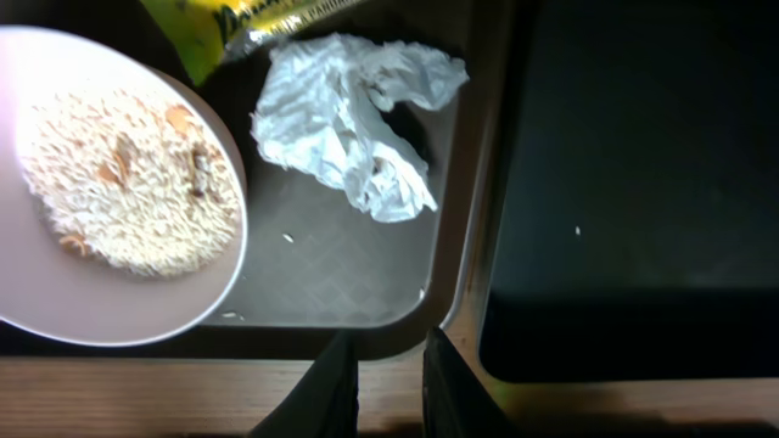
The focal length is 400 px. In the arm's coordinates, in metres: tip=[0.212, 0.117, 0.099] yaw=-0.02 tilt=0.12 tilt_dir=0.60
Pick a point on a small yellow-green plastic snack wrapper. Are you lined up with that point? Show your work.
Small yellow-green plastic snack wrapper: pixel (209, 26)
Where the gripper would land: (365, 209)
Error right in the picture ≈ -0.061 m
Error up in the picture ≈ 0.082 m
Picture right, in the arm's axes = (cos(yaw), sin(yaw)) = (cos(-0.02), sin(-0.02)) = (1.000, -0.020)
Picture up, in the arm's axes = (-sin(yaw), cos(yaw)) = (0.020, 1.000)
Move = error right × picture right + error up × picture up = -0.061 × (1.000, -0.020) + 0.082 × (0.020, 1.000) = (-0.059, 0.083) m
Target = tip + move = (0.212, 0.117) + (-0.059, 0.083) = (0.153, 0.200) m
Length of the move = √((-0.059)² + 0.083²) = 0.102 m
Lined up (within 0.02 m)? 0.102 ≥ 0.02, so no
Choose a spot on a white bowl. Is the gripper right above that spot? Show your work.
White bowl: pixel (71, 299)
Where the gripper would land: (365, 209)
Error right in the picture ≈ -0.128 m
Error up in the picture ≈ -0.027 m
Picture right, in the arm's axes = (cos(yaw), sin(yaw)) = (cos(-0.02), sin(-0.02)) = (1.000, -0.020)
Picture up, in the arm's axes = (-sin(yaw), cos(yaw)) = (0.020, 1.000)
Move = error right × picture right + error up × picture up = -0.128 × (1.000, -0.020) + (-0.027) × (0.020, 1.000) = (-0.129, -0.024) m
Target = tip + move = (0.212, 0.117) + (-0.129, -0.024) = (0.083, 0.093) m
Length of the move = √((-0.129)² + (-0.024)²) = 0.131 m
Lined up (within 0.02 m)? 0.131 ≥ 0.02, so no
